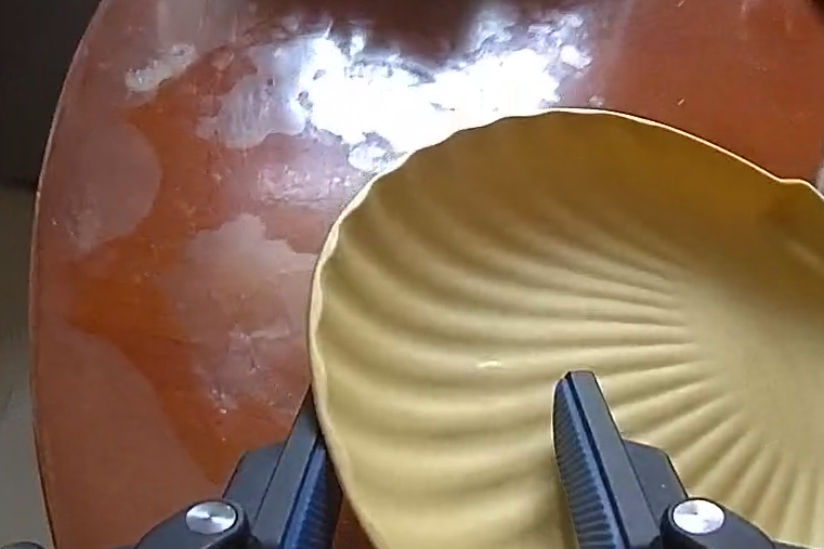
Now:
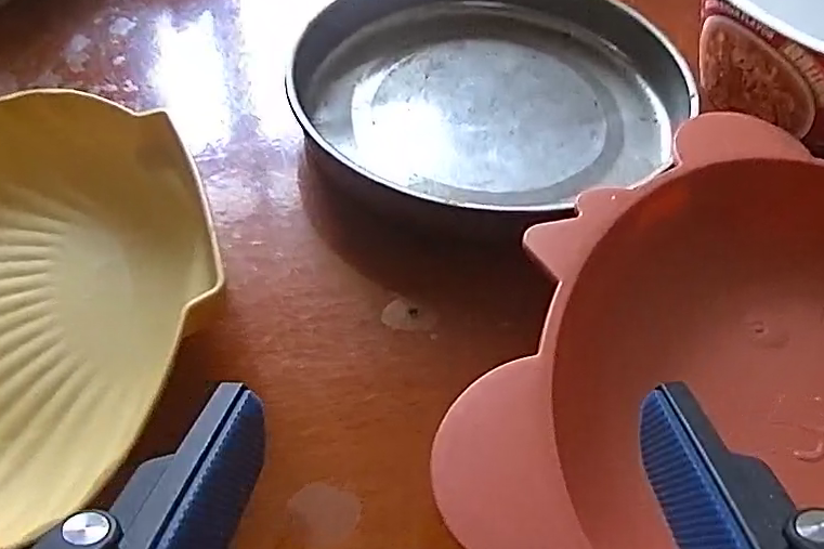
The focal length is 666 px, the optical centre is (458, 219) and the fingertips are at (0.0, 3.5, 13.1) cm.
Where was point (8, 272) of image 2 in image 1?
[623, 314]
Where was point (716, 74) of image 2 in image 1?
out of view
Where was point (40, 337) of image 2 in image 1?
[707, 410]
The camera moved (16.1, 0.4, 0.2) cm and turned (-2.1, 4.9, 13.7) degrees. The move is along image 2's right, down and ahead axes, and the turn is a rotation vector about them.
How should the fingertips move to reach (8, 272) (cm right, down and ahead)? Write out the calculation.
Match in image 1: (623, 314)
Lens distortion: too large to triangulate
Depth by eye ≈ 16.3 cm
Right of the camera ≈ -13.3 cm
Down from the camera ≈ 1.6 cm
From the fingertips = (right, down, depth) − fingertips = (-13.3, 1.6, 16.3) − (0.0, 3.5, 13.1) = (-13.3, -1.9, 3.2) cm
Between the fingers? no
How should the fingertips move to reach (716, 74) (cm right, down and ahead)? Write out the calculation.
Match in image 1: out of view, so can't triangulate
Depth by eye ≈ 23.7 cm
Right of the camera ≈ 9.9 cm
Down from the camera ≈ -5.5 cm
From the fingertips = (right, down, depth) − fingertips = (9.9, -5.5, 23.7) − (0.0, 3.5, 13.1) = (9.9, -9.0, 10.6) cm
Between the fingers? no
